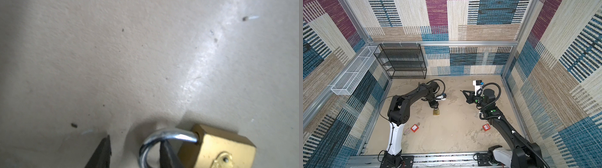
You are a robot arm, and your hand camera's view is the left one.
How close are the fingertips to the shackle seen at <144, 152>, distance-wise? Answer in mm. 7 mm
